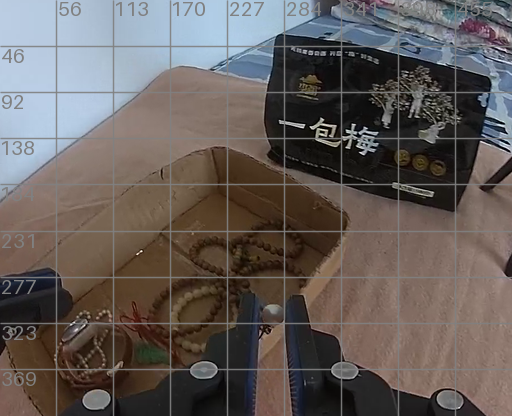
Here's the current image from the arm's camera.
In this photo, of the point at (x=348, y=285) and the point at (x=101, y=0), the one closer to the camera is the point at (x=348, y=285).
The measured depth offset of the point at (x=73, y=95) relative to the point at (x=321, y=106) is 0.103 metres.
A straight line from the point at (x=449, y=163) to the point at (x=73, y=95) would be 0.514 metres long.
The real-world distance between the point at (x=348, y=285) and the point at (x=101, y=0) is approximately 0.517 metres.
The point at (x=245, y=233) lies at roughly 0.325 metres from the camera.
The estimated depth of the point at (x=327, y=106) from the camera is 0.349 metres.
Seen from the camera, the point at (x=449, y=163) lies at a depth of 0.308 metres.
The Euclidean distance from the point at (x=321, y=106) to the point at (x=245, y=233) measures 0.157 metres.
